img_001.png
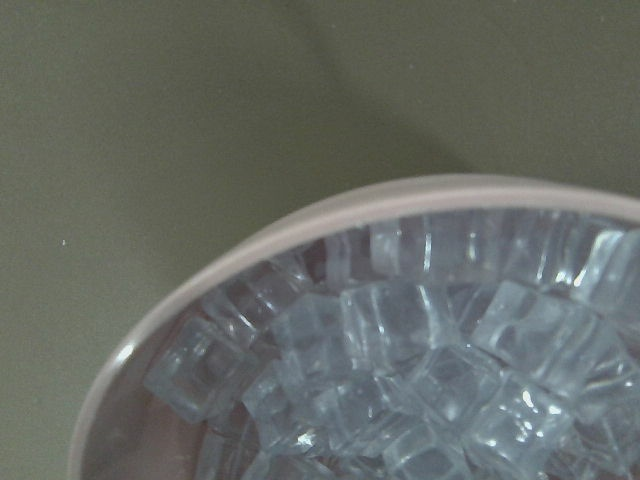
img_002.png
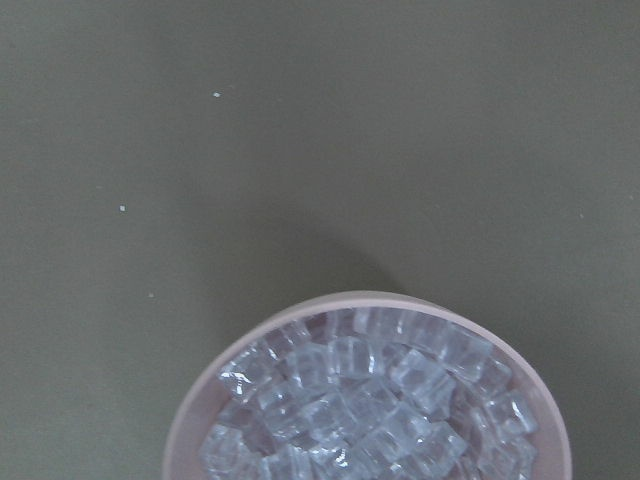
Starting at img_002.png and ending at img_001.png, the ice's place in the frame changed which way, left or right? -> Left
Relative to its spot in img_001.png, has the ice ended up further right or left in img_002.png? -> Right
